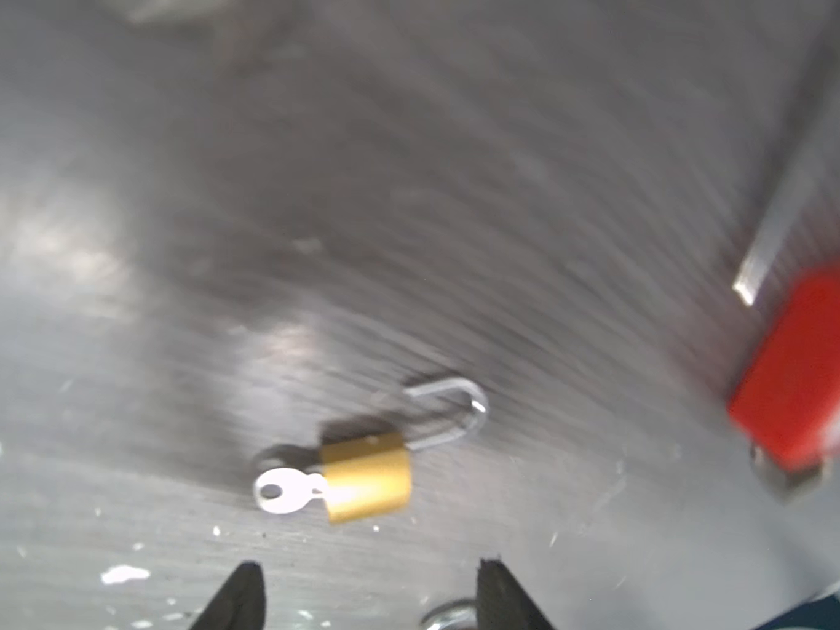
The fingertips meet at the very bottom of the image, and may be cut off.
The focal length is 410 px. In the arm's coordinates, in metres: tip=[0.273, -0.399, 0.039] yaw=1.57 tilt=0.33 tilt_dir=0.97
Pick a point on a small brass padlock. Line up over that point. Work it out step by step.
Small brass padlock: at (361, 480)
Spot straight below the gripper: (339, 501)
Offset right in the picture ≈ 0.004 m
Offset up in the picture ≈ 0.019 m
Picture right, in the arm's axes = (cos(yaw), sin(yaw)) = (cos(1.57), sin(1.57)) = (0.001, 1.000)
Picture up, in the arm's axes = (-sin(yaw), cos(yaw)) = (-1.000, 0.001)
Move = offset right × picture right + offset up × picture up = 0.004 × (0.001, 1.000) + 0.019 × (-1.000, 0.001) = (-0.019, 0.004) m
Target = tip + move = (0.273, -0.399) + (-0.019, 0.004) = (0.254, -0.395) m
Length of the move = √((-0.019)² + 0.004²) = 0.019 m
Lined up before moving (within 0.02 m)? 0.019 < 0.02, so yes
